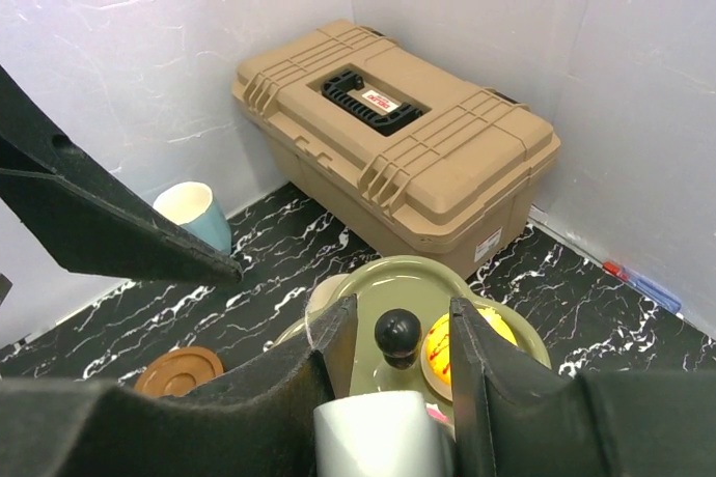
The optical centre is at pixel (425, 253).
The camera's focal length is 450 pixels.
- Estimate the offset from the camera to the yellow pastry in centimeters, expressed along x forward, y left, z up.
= (30.8, -0.9, -5.7)
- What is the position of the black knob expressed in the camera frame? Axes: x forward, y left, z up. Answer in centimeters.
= (26.3, 1.6, -4.2)
